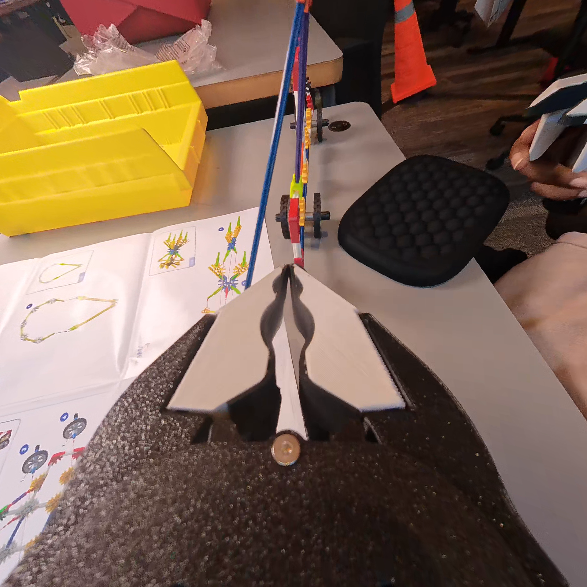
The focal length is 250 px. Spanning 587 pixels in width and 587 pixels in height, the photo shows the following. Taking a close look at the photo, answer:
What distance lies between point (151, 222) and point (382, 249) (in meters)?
0.29

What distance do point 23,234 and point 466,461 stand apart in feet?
1.71

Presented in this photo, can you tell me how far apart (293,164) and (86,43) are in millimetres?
389

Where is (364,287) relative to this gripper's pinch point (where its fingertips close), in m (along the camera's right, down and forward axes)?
(0.067, 0.009, 0.078)

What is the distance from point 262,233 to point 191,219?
104 millimetres

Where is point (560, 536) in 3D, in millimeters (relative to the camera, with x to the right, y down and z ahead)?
(143, 130, 132)

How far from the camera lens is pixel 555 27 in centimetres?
104.7

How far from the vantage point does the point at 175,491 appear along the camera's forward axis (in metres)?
0.05

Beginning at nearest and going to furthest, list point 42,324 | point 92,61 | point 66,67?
point 42,324
point 92,61
point 66,67

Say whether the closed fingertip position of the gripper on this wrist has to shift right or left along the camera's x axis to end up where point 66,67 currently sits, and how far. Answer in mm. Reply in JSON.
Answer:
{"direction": "left", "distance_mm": 598}

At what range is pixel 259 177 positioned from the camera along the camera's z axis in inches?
13.77

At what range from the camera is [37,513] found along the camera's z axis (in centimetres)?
16.6

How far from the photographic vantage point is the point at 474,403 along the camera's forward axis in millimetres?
170

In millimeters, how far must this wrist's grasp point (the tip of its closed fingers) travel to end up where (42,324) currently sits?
281

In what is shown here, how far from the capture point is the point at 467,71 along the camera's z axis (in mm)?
2052

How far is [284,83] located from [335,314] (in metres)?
0.12

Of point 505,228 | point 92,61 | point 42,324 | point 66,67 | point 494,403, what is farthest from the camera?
point 505,228

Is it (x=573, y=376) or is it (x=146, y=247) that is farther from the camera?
(x=146, y=247)

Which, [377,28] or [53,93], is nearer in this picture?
[53,93]

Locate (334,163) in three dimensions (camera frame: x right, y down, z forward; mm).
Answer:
(57, -183, 346)

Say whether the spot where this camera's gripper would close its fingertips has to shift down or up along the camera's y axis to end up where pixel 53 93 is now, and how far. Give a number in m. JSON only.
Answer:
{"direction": "up", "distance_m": 0.286}

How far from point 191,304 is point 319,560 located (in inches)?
9.20

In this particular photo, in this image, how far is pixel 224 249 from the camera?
28.0cm

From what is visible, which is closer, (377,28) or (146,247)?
(146,247)

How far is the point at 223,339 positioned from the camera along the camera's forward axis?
0.278ft

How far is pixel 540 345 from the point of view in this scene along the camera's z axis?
206 mm

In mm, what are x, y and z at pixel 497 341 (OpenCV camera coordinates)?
(157, 37, 190)
